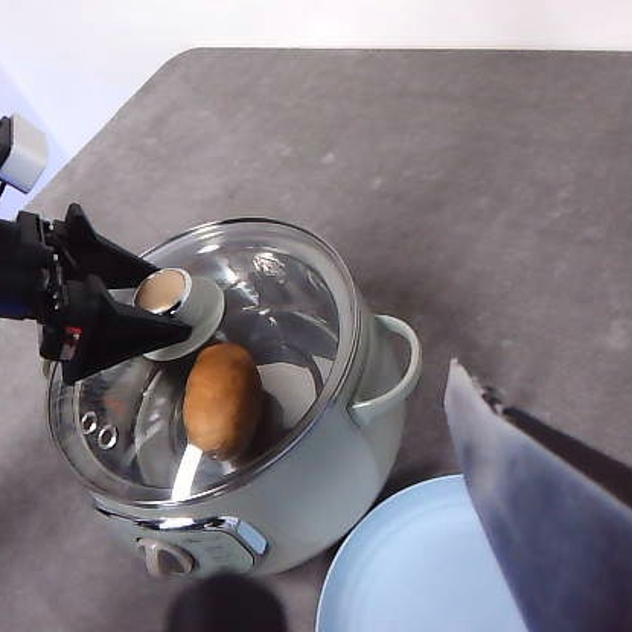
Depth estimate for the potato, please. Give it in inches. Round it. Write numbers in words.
nineteen inches
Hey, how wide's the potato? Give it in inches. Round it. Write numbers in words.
two inches
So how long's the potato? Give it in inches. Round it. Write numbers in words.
three inches
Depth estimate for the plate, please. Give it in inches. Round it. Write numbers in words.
eighteen inches
